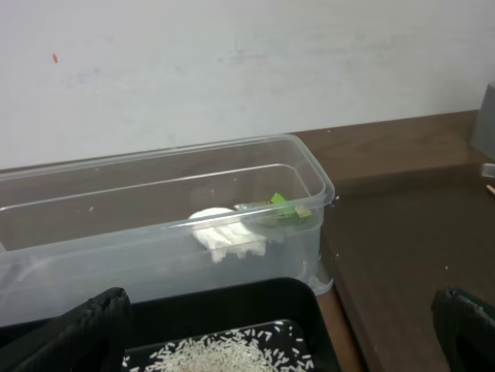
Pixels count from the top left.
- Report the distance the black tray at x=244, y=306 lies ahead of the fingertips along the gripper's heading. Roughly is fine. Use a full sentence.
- Projected onto the approach axis, the distance from the fingertips to the black tray at x=244, y=306 comes to 5 in.
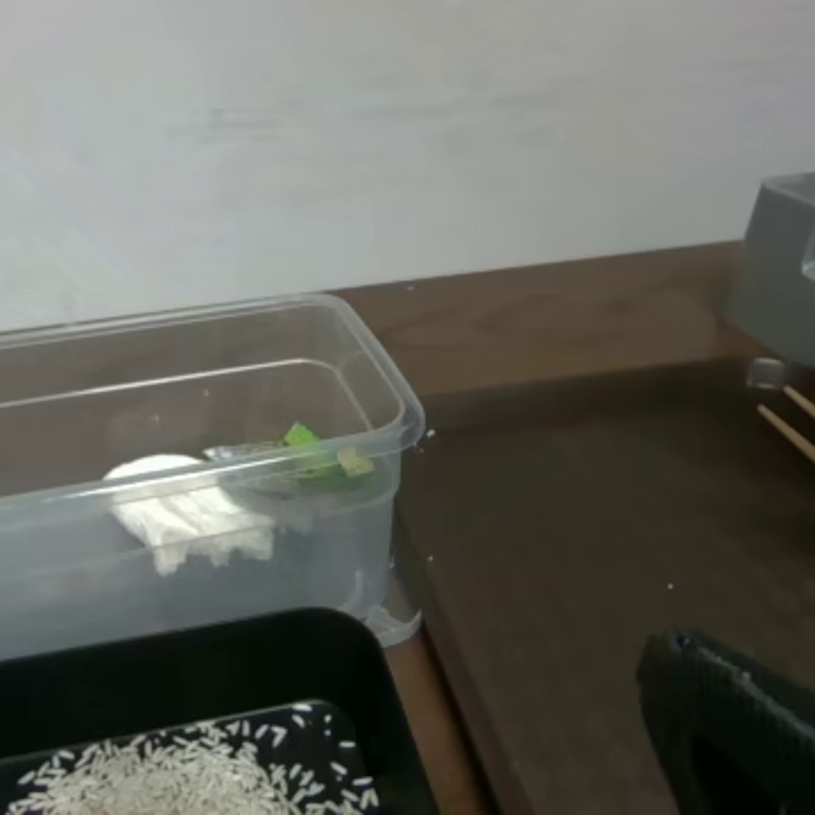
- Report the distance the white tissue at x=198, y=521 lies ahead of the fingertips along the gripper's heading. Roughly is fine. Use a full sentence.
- Projected onto the approach axis, the distance from the fingertips to the white tissue at x=198, y=521 comes to 6 in.
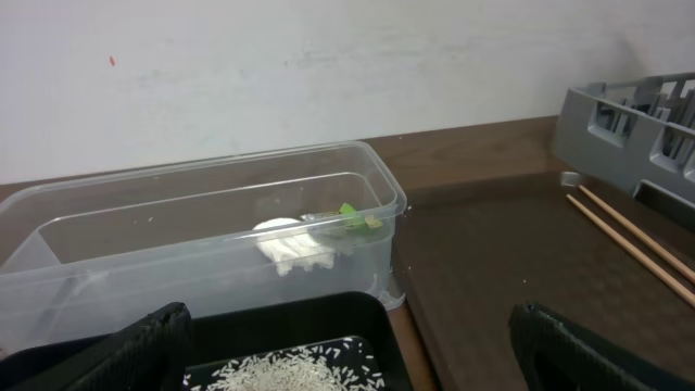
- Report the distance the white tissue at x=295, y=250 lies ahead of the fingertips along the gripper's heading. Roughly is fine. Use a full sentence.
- Projected onto the approach axis, the distance from the fingertips to the white tissue at x=295, y=250 comes to 6 in.
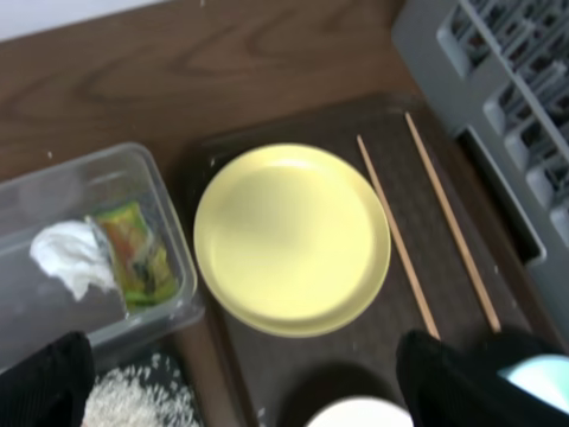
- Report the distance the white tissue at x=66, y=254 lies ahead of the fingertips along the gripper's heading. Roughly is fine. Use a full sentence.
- Projected onto the approach axis, the distance from the fingertips to the white tissue at x=66, y=254 comes to 8 in.
